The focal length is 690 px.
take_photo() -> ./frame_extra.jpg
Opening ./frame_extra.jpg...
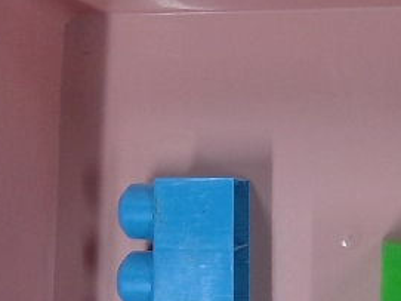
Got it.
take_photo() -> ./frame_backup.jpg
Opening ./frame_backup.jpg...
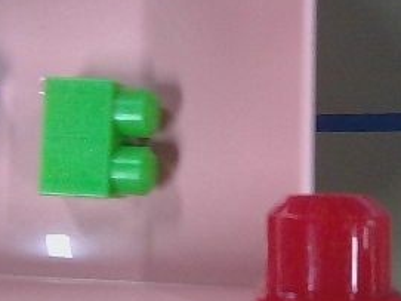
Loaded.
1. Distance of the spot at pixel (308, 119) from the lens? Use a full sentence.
Relative to the camera, the spot at pixel (308, 119) sits at a depth of 28.5 centimeters.
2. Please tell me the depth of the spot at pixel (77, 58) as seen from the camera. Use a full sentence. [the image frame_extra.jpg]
The distance between the camera and the spot at pixel (77, 58) comes out to 36.5 centimeters.
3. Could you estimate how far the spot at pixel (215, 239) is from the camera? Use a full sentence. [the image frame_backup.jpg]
Measured from the camera, the spot at pixel (215, 239) is 39.0 centimeters away.
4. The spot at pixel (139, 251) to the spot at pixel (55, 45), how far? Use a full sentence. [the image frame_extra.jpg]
The distance separating the spot at pixel (139, 251) and the spot at pixel (55, 45) is roughly 11.6 centimeters.
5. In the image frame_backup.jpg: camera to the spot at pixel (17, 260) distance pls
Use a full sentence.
The distance between the camera and the spot at pixel (17, 260) comes out to 41.2 centimeters.
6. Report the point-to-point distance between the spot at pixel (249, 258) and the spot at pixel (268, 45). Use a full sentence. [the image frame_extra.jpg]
The vector from the spot at pixel (249, 258) to the spot at pixel (268, 45) has a length of 10.5 centimeters.
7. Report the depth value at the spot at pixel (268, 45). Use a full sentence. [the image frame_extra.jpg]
The z-distance from the camera to the spot at pixel (268, 45) is 33.8 centimeters.
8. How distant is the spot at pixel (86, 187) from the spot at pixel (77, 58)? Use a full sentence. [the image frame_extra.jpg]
The estimated distance from the spot at pixel (86, 187) to the spot at pixel (77, 58) is 6.7 centimeters.
